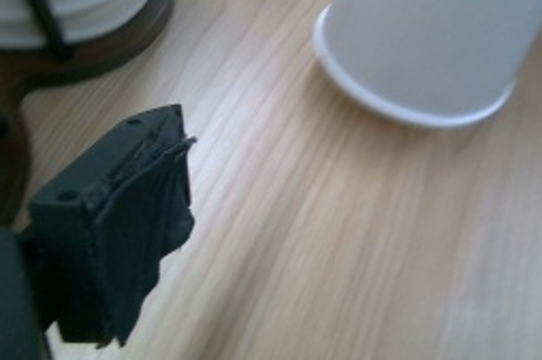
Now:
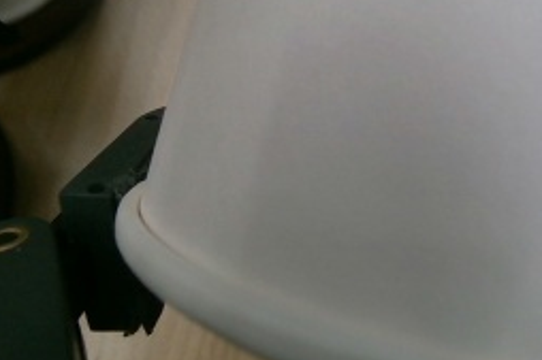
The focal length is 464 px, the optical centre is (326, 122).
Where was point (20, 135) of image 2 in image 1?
[45, 148]
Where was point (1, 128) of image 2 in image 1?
[29, 137]
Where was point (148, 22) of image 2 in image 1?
[196, 71]
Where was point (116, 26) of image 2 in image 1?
[166, 69]
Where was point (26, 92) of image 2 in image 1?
[64, 109]
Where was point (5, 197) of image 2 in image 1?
[13, 204]
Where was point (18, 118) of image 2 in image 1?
[48, 131]
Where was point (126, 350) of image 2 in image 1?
out of view
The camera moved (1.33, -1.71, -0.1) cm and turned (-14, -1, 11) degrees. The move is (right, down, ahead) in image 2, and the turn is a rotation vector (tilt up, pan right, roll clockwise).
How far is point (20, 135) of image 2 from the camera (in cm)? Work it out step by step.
In image 1: (45, 148)
Lens distortion: small
Without the rotation = (45, 148) rotated by (14, 1, -11) degrees = (55, 87)
Disparity in y = 87 − 135 = -48 px
Pixels from centre = 87 − 122 = -35 px
Depth = (focal length × move down − pixels from centre × move ahead) / disparity = (464 × (-1.71) − (-35) × (-0.1)) / (-48) = (-793.44 − 3.5) / (-48) = -796.94 / (-48) = 16.6 cm
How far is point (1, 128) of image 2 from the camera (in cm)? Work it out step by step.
In image 1: (29, 137)
Lens distortion: small
Without the rotation = (29, 137) rotated by (14, 1, -11) degrees = (36, 80)
Disparity in y = 80 − 128 = -48 px
Pixels from centre = 80 − 122 = -42 px
Depth = (focal length × move down − pixels from centre × move ahead) / disparity = (464 × (-1.71) − (-42) × (-0.1)) / (-48) = (-793.44 − 4.2) / (-48) = -797.64 / (-48) = 16.6 cm
